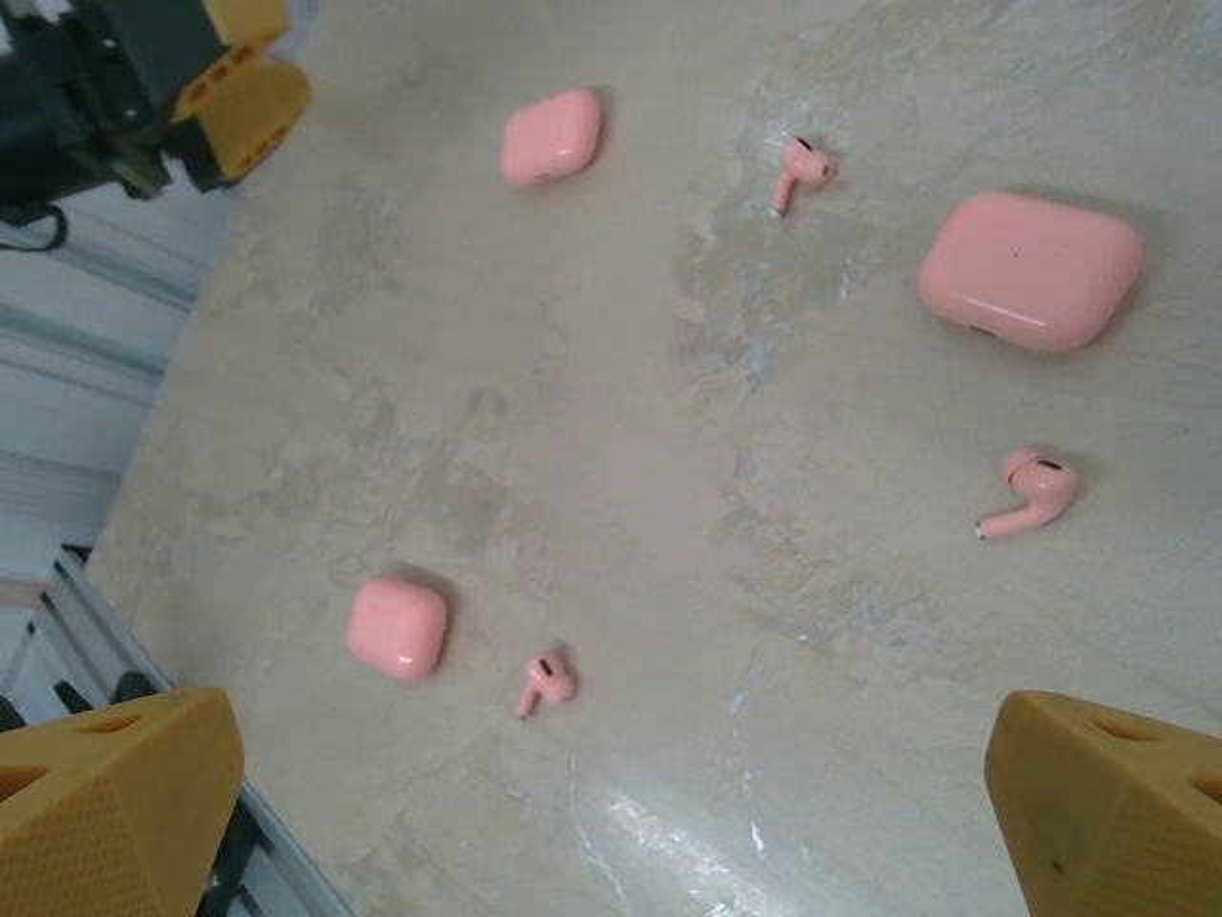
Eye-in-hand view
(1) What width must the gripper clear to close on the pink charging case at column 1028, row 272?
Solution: 57 mm.
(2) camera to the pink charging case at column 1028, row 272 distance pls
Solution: 232 mm.
